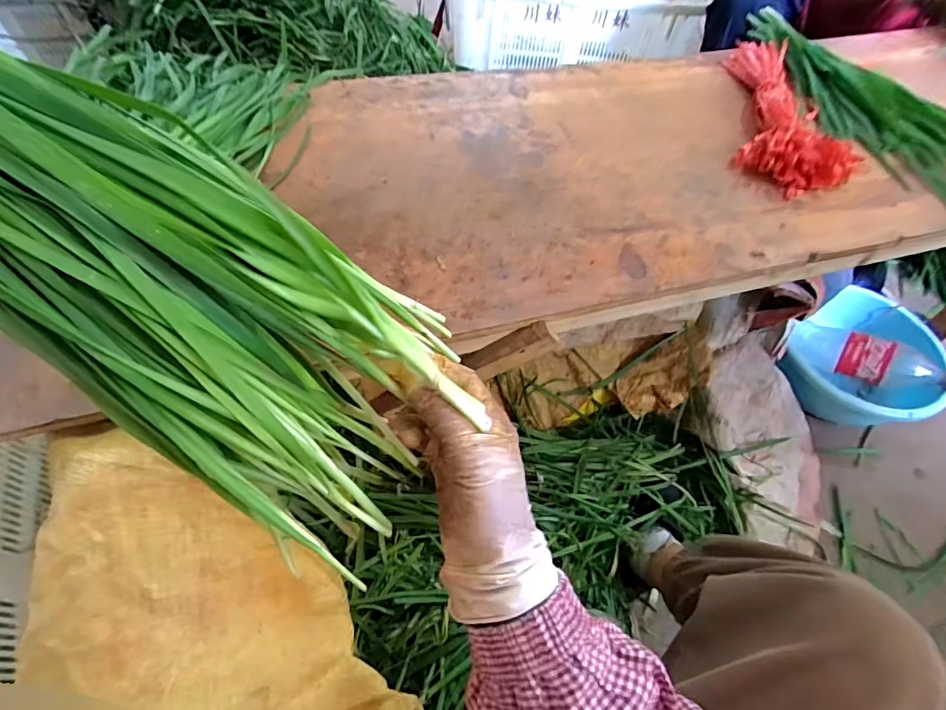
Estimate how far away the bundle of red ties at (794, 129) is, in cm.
63.4
